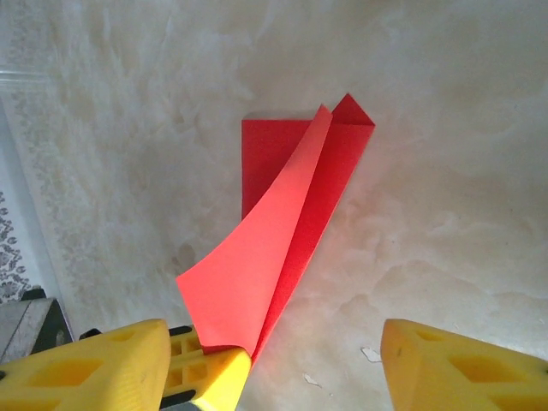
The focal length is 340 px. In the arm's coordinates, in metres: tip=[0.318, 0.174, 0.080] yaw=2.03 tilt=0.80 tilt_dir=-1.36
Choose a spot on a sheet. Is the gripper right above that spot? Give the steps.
Sheet: at (334, 171)
Going straight down, the gripper lands at: (394, 260)
Error right in the image ≈ -0.030 m
Error up in the image ≈ 0.035 m
Image right, in the arm's axes = (cos(yaw), sin(yaw)) = (cos(2.03), sin(2.03)) = (-0.443, 0.896)
Image up, in the arm's axes = (-sin(yaw), cos(yaw)) = (-0.896, -0.443)
Move = error right × image right + error up × image up = -0.030 × (-0.443, 0.896) + 0.035 × (-0.896, -0.443) = (-0.018, -0.042) m
Target = tip + move = (0.318, 0.174) + (-0.018, -0.042) = (0.300, 0.132) m
Distance to move = √((-0.018)² + (-0.042)²) = 0.046 m
Lined up (within 0.02 m)? 0.046 ≥ 0.02, so no
